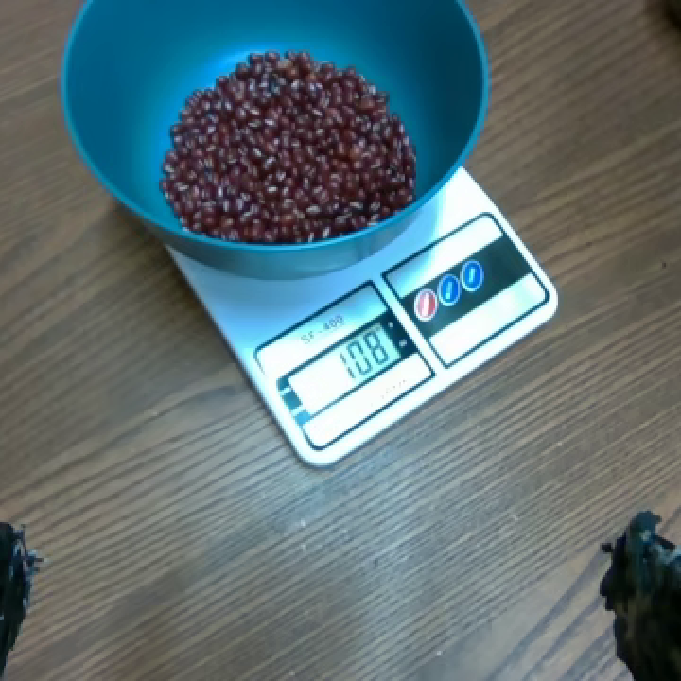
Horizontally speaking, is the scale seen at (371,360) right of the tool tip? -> Yep
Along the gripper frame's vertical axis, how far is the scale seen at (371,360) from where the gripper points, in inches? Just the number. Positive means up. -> -2.5
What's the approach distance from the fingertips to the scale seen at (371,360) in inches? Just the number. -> 7.4
